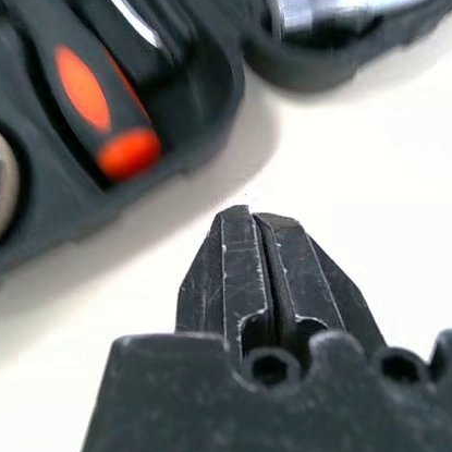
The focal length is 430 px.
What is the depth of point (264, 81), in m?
0.157
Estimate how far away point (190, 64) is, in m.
0.152
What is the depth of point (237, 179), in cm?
14.4
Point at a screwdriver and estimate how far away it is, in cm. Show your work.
Location: (102, 109)
Edges: (46, 76), (101, 44)
Size in pixels = √((101 − 46)² + (76 − 44)²) = 64 px
Actual size ≈ 2.1 cm
Depth = focal length × actual size / size in pixels = 430 × 2.1 / 64 = 14.1 cm
